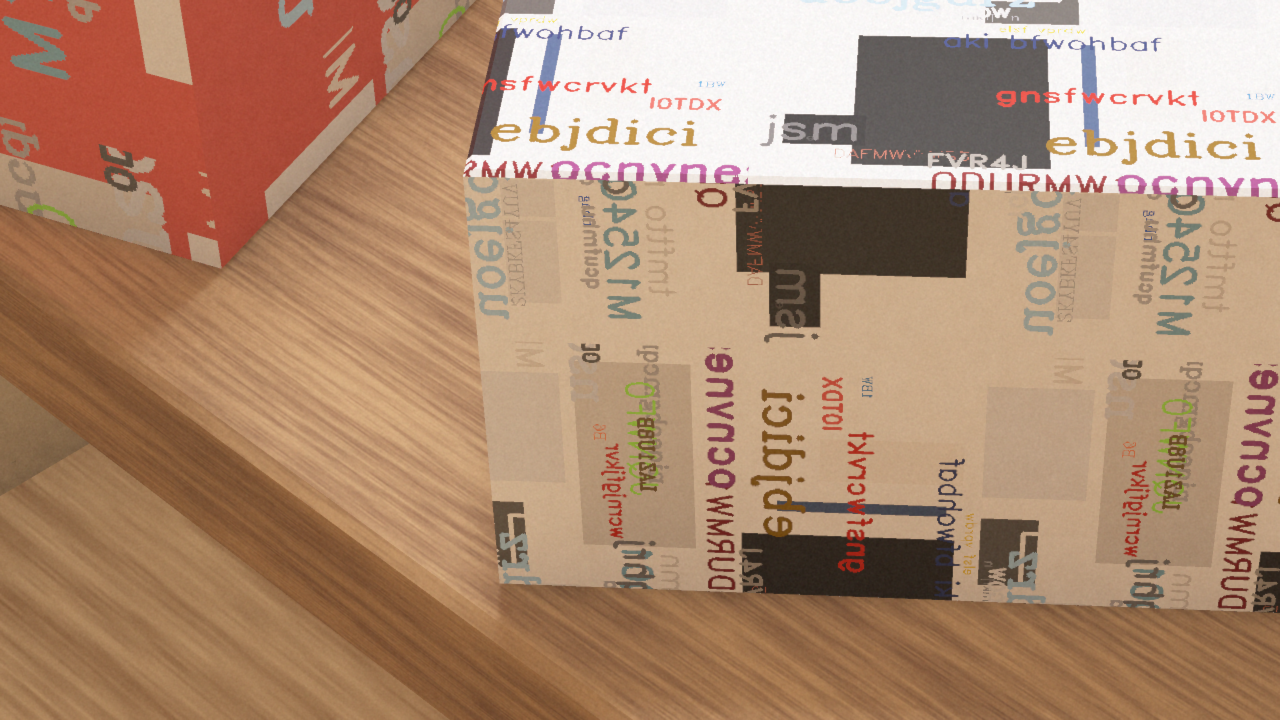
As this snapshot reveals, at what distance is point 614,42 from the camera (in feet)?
1.376

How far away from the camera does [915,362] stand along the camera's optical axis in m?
0.411

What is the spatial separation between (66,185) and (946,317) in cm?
17.8

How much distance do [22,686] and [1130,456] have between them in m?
1.005

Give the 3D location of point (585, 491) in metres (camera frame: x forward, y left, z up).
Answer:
(0.432, 0.008, -0.019)

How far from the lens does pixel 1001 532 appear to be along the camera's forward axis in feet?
1.409

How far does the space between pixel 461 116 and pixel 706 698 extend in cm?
15.3

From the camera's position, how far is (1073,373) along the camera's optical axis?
0.409 meters

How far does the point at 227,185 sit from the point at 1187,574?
17.5cm

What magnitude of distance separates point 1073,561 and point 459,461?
9.9 cm

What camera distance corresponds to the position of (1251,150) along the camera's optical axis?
39.4 cm

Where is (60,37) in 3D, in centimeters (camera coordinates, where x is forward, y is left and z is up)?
(49.0, 9.5, 5.3)

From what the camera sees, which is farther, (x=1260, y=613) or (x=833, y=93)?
(x=1260, y=613)

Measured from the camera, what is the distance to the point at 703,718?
0.424m

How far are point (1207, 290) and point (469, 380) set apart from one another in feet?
0.441

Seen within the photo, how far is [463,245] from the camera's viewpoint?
51.1 cm

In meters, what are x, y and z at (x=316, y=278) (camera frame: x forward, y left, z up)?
(0.505, 0.055, 0.014)

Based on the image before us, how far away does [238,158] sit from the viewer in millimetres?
502

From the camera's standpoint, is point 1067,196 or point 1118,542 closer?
point 1067,196

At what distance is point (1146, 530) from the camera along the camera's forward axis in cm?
42.7

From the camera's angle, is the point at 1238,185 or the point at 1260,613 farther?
the point at 1260,613
